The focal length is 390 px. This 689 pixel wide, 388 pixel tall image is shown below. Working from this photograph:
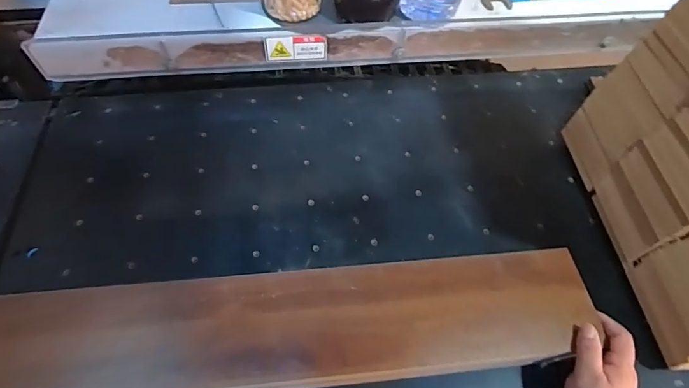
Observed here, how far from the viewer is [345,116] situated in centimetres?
68.5

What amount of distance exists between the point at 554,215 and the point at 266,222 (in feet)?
1.407

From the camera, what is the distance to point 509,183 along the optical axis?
0.624 m

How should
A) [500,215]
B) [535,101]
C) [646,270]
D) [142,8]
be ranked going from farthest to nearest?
[535,101]
[142,8]
[500,215]
[646,270]

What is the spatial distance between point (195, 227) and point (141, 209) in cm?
8.7

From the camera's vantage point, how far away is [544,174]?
25.08 inches

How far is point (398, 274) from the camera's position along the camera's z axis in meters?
0.460

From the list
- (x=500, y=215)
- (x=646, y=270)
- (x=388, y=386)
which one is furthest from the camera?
(x=500, y=215)

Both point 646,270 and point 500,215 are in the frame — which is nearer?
point 646,270

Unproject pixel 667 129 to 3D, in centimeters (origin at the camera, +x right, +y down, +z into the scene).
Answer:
(37.0, -7.4, 46.1)

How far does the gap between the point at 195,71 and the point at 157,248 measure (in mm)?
306

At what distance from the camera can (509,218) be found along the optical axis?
1.928 feet

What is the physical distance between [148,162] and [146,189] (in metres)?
0.049

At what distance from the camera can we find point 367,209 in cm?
58.7

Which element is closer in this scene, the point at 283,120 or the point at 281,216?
the point at 281,216

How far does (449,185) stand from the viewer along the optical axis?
61.9 cm

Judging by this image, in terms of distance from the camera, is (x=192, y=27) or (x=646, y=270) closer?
(x=646, y=270)

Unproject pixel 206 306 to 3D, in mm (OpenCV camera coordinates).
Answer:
(-154, 125, 430)

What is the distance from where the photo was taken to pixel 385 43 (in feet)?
2.190

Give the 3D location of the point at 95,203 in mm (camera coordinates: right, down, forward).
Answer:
(-362, 14, 560)

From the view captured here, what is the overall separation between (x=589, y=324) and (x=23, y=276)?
27.53 inches

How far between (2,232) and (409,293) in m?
0.567

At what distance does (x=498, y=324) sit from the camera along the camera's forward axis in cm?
44.0
